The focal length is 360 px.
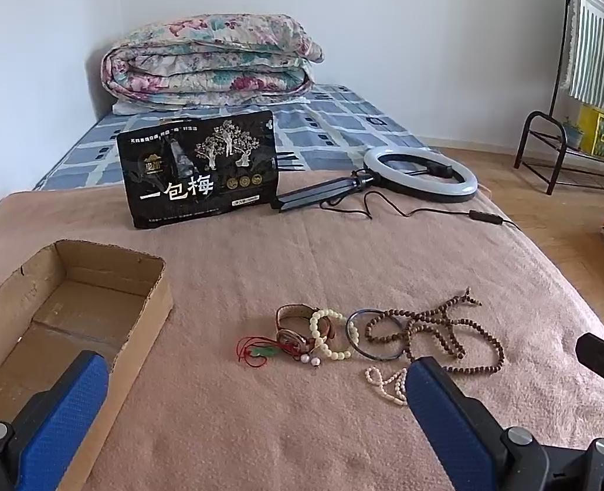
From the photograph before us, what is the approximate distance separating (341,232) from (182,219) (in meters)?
0.24

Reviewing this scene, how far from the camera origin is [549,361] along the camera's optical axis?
34.9cm

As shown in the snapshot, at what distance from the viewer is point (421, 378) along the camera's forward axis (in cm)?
10.1

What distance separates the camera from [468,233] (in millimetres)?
567

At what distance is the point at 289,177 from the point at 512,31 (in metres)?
1.90

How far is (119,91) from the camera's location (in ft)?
3.27

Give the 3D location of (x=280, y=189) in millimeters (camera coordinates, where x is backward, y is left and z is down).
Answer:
(-619, 36, -97)

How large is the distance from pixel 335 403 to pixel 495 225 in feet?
1.54

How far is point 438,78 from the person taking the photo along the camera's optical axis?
169.4 cm

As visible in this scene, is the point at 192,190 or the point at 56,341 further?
the point at 192,190

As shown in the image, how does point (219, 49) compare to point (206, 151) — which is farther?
point (219, 49)

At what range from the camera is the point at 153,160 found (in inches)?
18.52

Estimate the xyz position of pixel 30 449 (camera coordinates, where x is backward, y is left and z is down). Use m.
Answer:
(-0.053, 0.058, 0.045)

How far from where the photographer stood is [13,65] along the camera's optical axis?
0.51 metres

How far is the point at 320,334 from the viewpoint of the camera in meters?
0.36

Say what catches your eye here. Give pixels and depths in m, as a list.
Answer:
- open cardboard box (64, 318): 0.333 m
- black snack bag (202, 175): 0.515 m
- folded floral quilt (210, 60): 1.052 m
- pink blanket (251, 471): 0.245 m
- green pendant (260, 352): 0.345 m
- folded tripod (321, 192): 0.590 m

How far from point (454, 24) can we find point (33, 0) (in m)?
1.83
